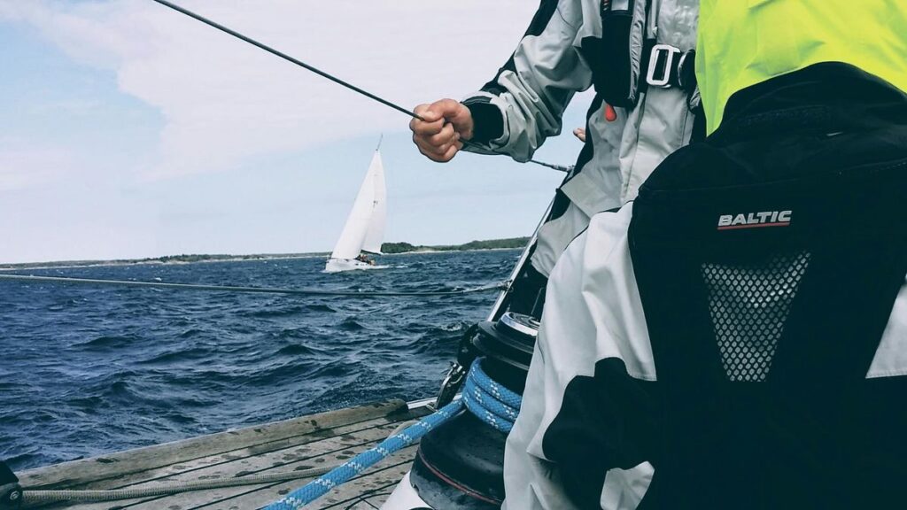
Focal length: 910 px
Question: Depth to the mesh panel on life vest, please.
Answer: 4.5ft.

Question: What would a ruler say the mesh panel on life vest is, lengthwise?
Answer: 0.6ft.

